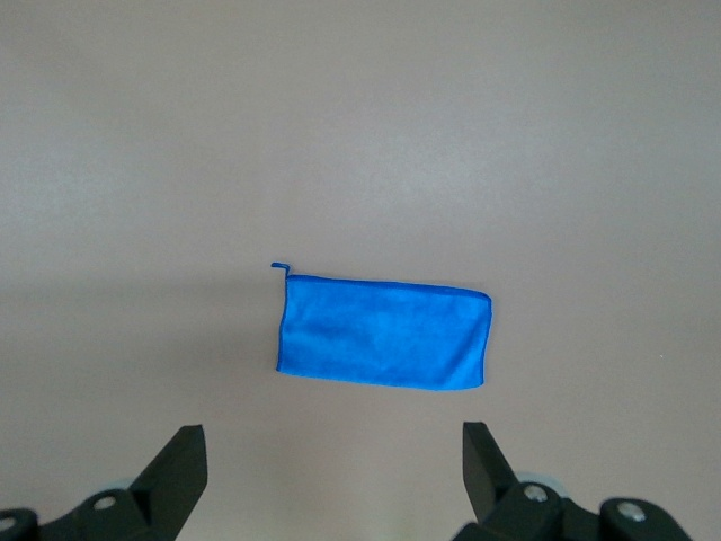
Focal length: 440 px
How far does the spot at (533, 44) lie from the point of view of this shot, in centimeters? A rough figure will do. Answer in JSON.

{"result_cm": 57}

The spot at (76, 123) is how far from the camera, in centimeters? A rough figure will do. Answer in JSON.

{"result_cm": 59}

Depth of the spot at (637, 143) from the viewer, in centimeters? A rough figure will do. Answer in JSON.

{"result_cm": 59}

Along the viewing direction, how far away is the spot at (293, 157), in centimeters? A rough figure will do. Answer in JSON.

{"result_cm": 59}

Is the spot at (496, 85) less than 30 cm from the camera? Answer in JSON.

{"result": false}

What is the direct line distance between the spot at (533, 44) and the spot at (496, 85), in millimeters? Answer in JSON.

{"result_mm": 70}

